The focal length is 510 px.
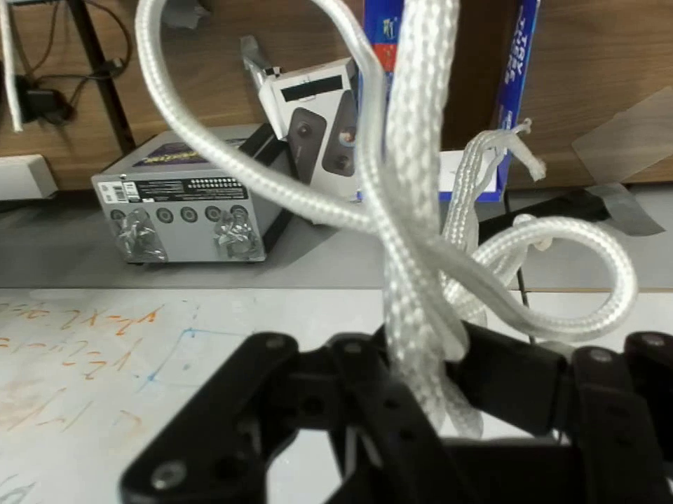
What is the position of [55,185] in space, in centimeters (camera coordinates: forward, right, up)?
(100.5, -55.7, 13.1)

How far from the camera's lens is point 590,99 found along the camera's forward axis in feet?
2.368

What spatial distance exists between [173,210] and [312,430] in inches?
25.47

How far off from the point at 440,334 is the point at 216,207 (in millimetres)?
607

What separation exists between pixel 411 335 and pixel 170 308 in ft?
2.048

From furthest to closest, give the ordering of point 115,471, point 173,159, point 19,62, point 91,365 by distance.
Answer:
point 19,62
point 173,159
point 91,365
point 115,471

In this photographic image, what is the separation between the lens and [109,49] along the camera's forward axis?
0.838m

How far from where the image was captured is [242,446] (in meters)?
0.091

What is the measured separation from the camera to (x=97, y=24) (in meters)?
0.821

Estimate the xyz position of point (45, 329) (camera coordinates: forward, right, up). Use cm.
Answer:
(70.4, -40.4, -10.8)

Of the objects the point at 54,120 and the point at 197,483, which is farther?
the point at 54,120

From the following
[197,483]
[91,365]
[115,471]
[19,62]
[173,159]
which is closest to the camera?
[197,483]

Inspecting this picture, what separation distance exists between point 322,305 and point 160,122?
0.467m

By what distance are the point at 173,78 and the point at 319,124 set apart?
0.878 feet

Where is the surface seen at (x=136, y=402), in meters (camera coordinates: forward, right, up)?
(0.553, -0.218, -0.164)

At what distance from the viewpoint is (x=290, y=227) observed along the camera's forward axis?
0.858m

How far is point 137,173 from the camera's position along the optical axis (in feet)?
2.315

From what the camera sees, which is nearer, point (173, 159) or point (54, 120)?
point (173, 159)

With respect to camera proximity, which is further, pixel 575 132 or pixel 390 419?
pixel 575 132

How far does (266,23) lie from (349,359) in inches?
28.85

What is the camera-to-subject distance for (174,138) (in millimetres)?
838

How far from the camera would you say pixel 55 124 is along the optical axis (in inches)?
36.65

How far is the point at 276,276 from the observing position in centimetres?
73.5
